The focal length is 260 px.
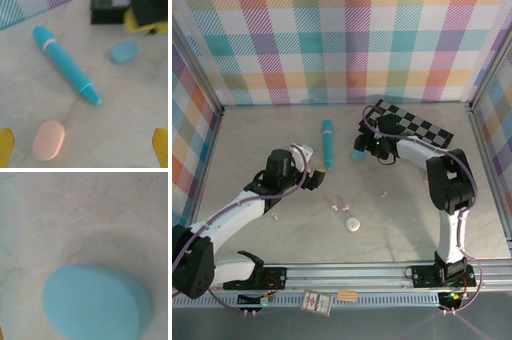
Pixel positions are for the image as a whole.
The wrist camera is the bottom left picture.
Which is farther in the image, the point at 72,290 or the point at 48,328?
the point at 48,328

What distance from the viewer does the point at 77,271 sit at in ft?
0.444

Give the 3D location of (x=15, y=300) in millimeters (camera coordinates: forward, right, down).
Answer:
(198, -51, 33)

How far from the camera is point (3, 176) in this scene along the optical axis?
199 millimetres

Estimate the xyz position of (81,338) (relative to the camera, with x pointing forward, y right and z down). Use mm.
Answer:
(137, -1, 43)

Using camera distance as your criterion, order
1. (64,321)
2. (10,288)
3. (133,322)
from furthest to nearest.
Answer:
1. (10,288)
2. (64,321)
3. (133,322)

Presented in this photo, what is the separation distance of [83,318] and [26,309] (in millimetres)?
71

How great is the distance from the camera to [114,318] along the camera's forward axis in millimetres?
124

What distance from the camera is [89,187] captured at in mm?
155

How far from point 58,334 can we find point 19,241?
72mm

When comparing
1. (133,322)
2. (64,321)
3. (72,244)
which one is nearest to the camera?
(133,322)

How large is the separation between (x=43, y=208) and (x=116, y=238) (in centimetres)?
6.0

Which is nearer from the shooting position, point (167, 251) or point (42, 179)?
point (167, 251)

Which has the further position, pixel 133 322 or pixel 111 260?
pixel 111 260

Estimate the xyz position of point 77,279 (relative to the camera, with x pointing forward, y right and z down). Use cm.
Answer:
(13.5, -0.3, 1.2)

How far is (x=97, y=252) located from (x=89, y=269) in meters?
0.024

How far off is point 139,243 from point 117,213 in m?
0.022

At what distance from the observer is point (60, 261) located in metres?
0.171

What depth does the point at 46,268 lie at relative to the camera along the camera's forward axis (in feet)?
0.586

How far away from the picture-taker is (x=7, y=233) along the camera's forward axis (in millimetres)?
199

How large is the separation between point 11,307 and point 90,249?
0.085 meters

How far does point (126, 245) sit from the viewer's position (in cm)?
14.4

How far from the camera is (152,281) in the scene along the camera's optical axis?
137 mm
